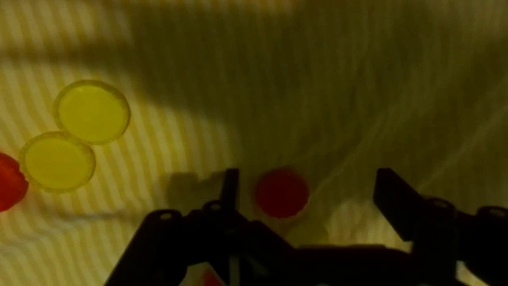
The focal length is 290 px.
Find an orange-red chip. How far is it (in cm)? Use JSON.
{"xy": [281, 193], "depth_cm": 17.3}
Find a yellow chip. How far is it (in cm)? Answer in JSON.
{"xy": [57, 162], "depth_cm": 14.5}
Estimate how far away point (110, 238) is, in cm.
16.8
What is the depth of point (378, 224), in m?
0.196
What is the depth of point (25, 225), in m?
0.153
